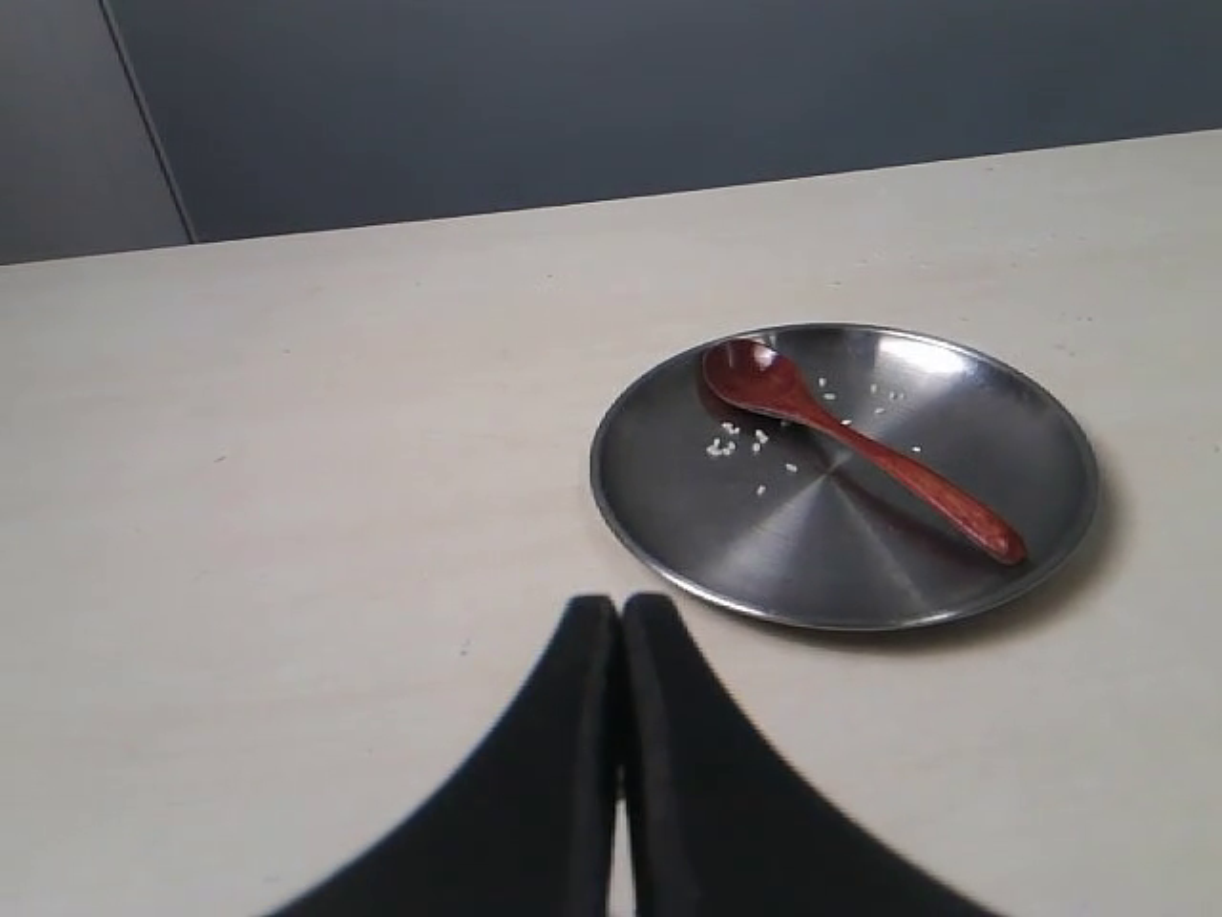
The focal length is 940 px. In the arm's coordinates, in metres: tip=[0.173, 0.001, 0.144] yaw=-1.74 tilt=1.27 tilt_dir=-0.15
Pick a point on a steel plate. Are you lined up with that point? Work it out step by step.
Steel plate: at (800, 564)
Where the gripper would land if lowered vertically: below the picture
Offset right in the picture ≈ 0.063 m
Offset up in the picture ≈ 0.171 m
Picture right, in the arm's axes = (cos(yaw), sin(yaw)) = (cos(-1.74), sin(-1.74)) = (-0.168, -0.986)
Picture up, in the arm's axes = (-sin(yaw), cos(yaw)) = (0.986, -0.168)
Move = offset right · picture right + offset up · picture up = 0.063 · (-0.168, -0.986) + 0.171 · (0.986, -0.168) = (0.158, -0.091) m
New position = tip + move = (0.173, 0.001) + (0.158, -0.091) = (0.331, -0.090) m
Length of the move = √(0.158² + (-0.091)²) = 0.182 m
Lined up (within 0.02 m)? 0.182 ≥ 0.02, so no
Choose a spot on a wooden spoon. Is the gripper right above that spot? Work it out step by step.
Wooden spoon: at (919, 482)
Where the gripper would land if lowered vertically: below the picture
Offset right in the picture ≈ 0.112 m
Offset up in the picture ≈ 0.201 m
Picture right, in the arm's axes = (cos(yaw), sin(yaw)) = (cos(-1.74), sin(-1.74)) = (-0.168, -0.986)
Picture up, in the arm's axes = (-sin(yaw), cos(yaw)) = (0.986, -0.168)
Move = offset right · picture right + offset up · picture up = 0.112 · (-0.168, -0.986) + 0.201 · (0.986, -0.168) = (0.179, -0.144) m
New position = tip + move = (0.173, 0.001) + (0.179, -0.144) = (0.352, -0.143) m
Length of the move = √(0.179² + (-0.144)²) = 0.230 m
Lined up (within 0.02 m)? 0.230 ≥ 0.02, so no
